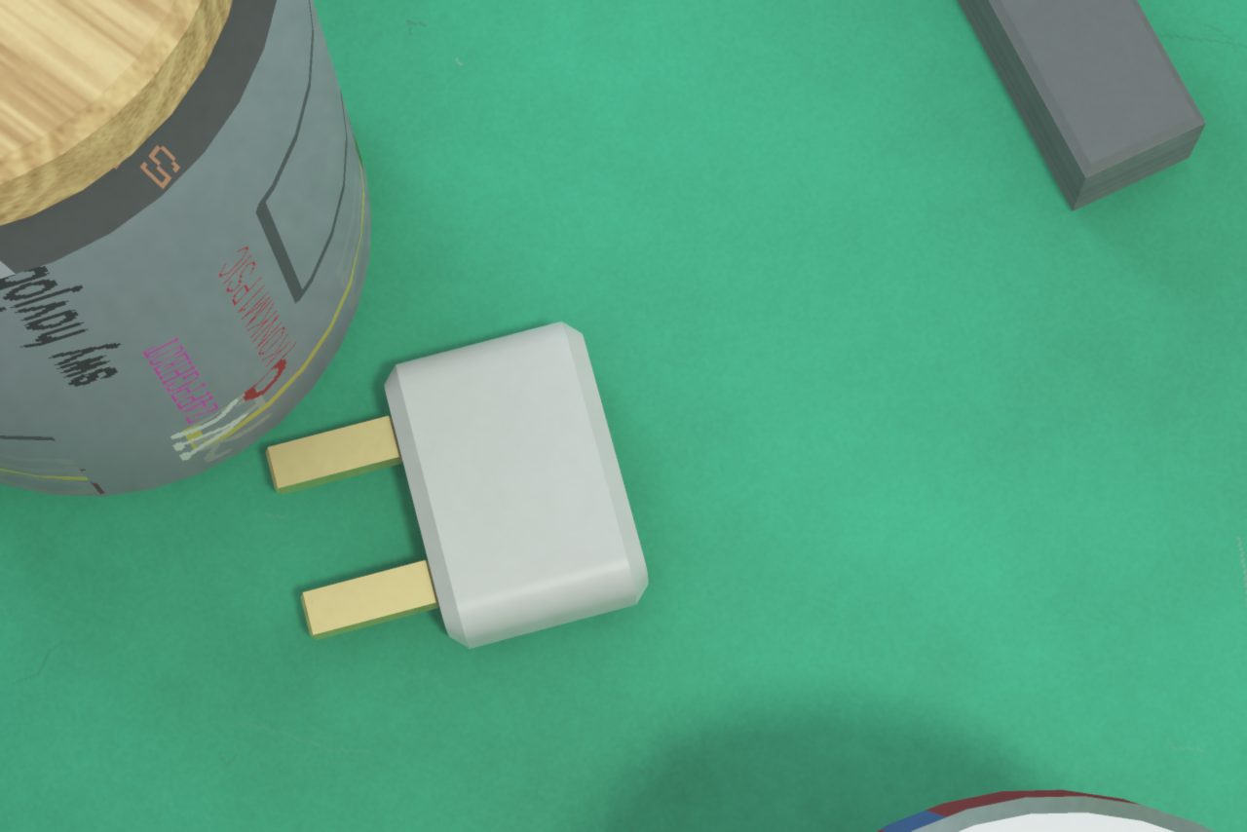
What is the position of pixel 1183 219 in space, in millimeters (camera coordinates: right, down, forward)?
(84, -29, 427)

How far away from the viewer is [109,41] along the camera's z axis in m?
0.304

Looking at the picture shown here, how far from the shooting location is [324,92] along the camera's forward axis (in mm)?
368

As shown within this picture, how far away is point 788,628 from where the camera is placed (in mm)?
412

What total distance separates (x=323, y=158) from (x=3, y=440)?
5.9 cm

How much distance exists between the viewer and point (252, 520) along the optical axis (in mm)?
418

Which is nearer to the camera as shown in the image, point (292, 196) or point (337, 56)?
point (292, 196)

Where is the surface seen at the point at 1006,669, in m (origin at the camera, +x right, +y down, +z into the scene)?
(0.055, 0.036, 0.410)

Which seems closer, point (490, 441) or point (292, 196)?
point (292, 196)

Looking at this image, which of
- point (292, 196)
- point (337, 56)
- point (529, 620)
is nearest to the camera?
point (292, 196)

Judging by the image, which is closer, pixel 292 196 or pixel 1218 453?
pixel 292 196

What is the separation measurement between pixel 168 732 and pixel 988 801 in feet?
0.458

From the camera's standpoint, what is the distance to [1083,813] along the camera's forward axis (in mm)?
300

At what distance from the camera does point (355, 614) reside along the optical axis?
0.404 metres

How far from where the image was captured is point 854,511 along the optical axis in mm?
416

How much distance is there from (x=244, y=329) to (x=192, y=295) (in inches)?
0.92

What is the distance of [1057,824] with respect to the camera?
29.9 cm

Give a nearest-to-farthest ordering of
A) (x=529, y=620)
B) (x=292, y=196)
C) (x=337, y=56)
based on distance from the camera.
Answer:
(x=292, y=196)
(x=529, y=620)
(x=337, y=56)

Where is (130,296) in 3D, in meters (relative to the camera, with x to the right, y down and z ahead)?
(-0.059, -0.014, 0.339)

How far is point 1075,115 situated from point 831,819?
107 millimetres

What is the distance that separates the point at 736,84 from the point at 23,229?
0.148 meters

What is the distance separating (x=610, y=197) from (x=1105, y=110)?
0.074 metres

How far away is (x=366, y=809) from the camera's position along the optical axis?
1.333 feet
